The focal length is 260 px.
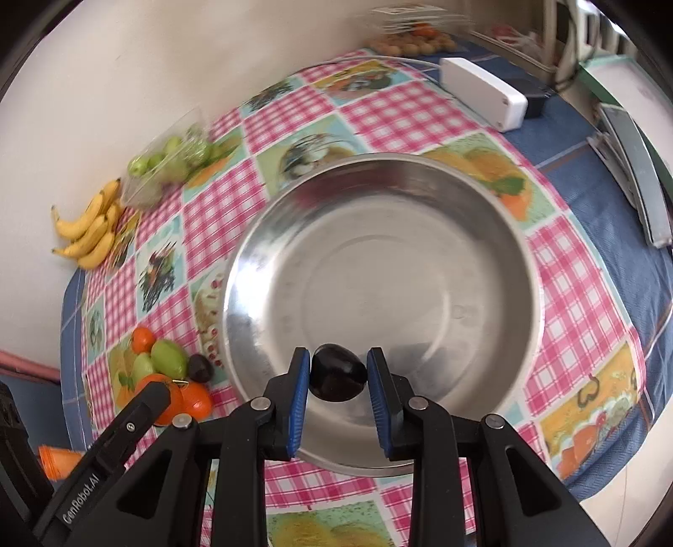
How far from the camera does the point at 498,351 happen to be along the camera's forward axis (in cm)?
14.5

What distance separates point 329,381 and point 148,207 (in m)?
0.411

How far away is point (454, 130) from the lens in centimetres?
21.3

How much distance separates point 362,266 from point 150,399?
0.589 ft

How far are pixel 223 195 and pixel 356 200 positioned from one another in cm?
17.5

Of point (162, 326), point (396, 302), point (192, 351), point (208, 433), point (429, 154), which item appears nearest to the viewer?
point (208, 433)

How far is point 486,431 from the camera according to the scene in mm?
64

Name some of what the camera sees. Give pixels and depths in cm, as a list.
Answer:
- steel bowl (521, 270): 13.7 cm
- dark plum (337, 374): 11.6 cm

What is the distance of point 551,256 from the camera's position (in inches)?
6.04

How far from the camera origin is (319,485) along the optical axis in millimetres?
161

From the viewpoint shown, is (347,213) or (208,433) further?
(347,213)

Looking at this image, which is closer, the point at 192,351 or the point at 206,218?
the point at 192,351

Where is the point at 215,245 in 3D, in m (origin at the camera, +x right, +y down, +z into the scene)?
(-0.135, -0.049, 0.264)

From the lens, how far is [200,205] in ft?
0.961

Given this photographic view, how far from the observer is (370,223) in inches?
8.29

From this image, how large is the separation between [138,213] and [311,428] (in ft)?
1.591

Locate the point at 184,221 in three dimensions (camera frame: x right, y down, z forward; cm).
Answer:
(-20.2, -9.2, 29.6)

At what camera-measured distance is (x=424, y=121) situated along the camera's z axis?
0.227 meters
